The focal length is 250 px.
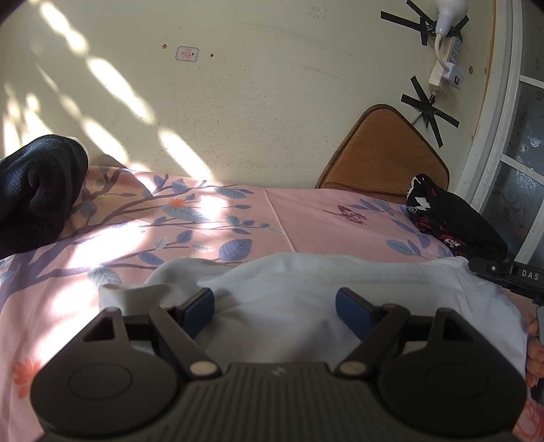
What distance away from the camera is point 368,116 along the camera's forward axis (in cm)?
41.8

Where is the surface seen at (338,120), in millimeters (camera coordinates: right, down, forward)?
(110, -206, 419)

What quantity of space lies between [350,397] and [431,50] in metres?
0.633

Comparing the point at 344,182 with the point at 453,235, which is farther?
the point at 344,182

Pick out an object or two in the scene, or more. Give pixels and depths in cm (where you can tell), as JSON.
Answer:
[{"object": "pink sheet", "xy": [170, 231], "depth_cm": 25.8}, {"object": "white garment", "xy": [306, 306]}]

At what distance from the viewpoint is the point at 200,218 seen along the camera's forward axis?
0.299 m

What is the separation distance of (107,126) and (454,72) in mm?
653

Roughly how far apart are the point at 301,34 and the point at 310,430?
459 millimetres

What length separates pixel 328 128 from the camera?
0.424 m

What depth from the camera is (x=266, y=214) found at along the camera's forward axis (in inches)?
13.73

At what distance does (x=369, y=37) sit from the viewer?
338 millimetres

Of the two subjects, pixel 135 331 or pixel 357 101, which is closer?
pixel 135 331

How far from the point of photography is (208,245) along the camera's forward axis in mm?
253

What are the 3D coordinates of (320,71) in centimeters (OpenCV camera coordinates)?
(7.1, -27.5, 36.0)

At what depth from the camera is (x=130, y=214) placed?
266 mm

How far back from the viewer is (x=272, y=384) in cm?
5.5

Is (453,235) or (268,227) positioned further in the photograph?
(453,235)

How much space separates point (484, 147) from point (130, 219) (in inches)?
32.43
